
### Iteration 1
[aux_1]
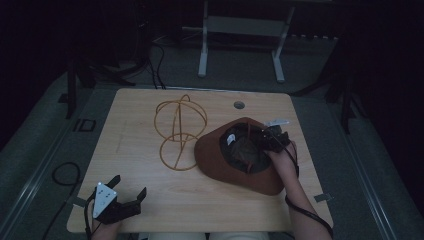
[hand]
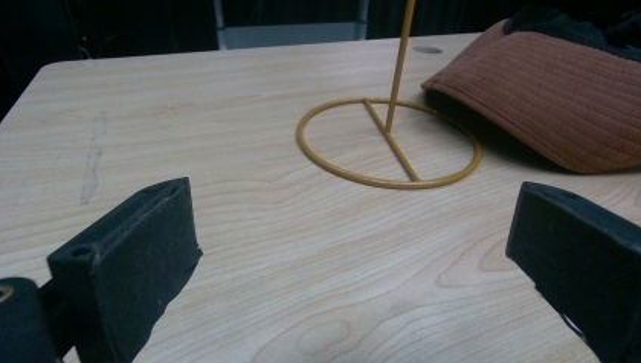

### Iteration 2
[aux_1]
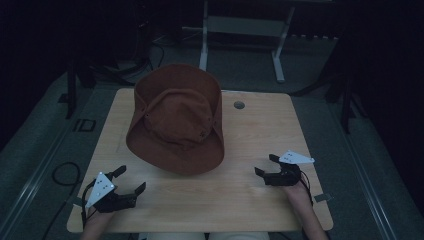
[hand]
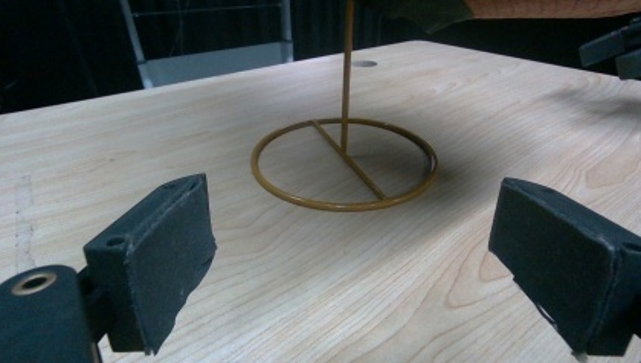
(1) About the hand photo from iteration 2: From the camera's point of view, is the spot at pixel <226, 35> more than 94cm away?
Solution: yes
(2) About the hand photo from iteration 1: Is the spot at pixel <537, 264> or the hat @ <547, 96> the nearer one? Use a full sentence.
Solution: In the depth comparison of the spot at pixel <537, 264> and the hat @ <547, 96>, the closer one is the spot at pixel <537, 264>.
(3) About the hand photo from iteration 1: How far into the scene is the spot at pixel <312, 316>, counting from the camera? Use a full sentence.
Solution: The picture puts the spot at pixel <312, 316> at a depth of 15.0cm.
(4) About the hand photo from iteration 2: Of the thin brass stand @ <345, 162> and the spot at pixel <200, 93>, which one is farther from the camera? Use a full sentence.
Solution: From the camera's viewpoint, the farther of the spot at pixel <200, 93> and the thin brass stand @ <345, 162> is the spot at pixel <200, 93>.
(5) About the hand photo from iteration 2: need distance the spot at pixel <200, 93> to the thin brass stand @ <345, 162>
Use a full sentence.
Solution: The straight-line distance between the spot at pixel <200, 93> and the thin brass stand @ <345, 162> is 26.8cm.
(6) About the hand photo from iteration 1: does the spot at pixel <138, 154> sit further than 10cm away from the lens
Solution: yes
